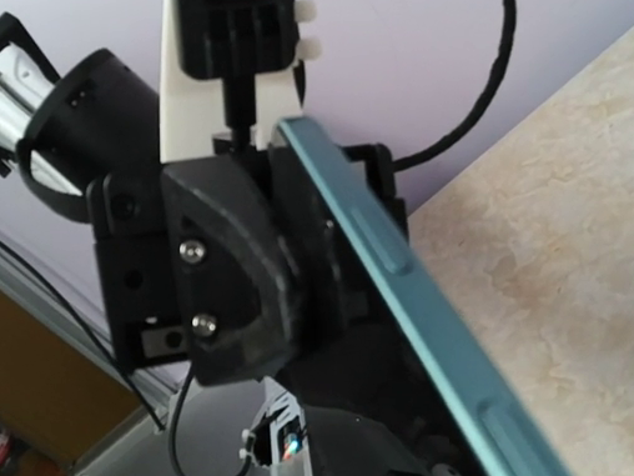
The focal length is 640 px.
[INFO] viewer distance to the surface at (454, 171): 0.719 m
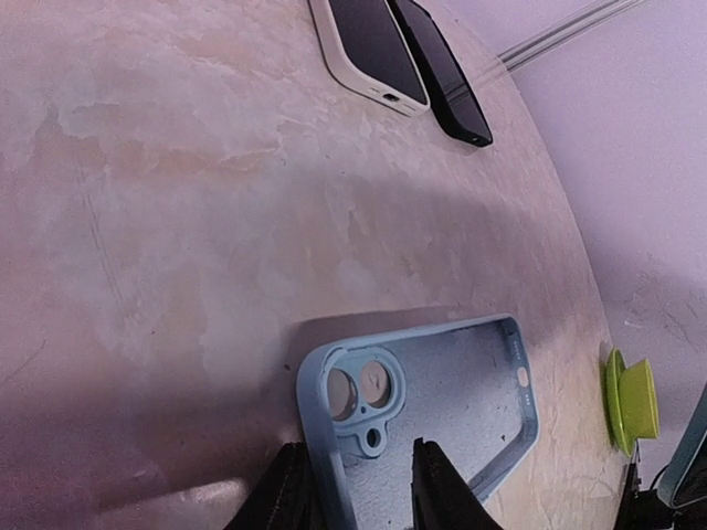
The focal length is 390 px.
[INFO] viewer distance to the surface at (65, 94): 0.080 m
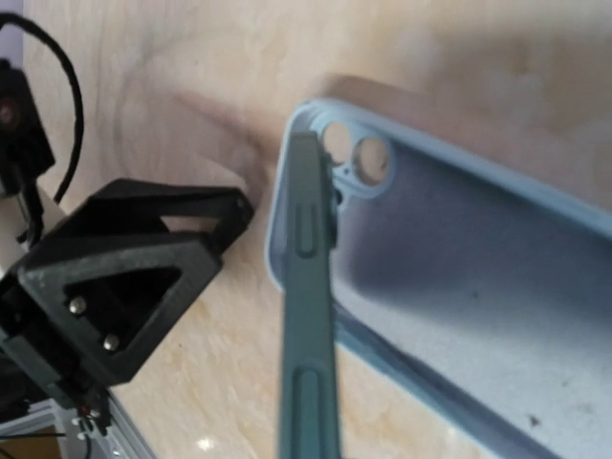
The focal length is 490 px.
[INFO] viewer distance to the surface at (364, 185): 0.165 m
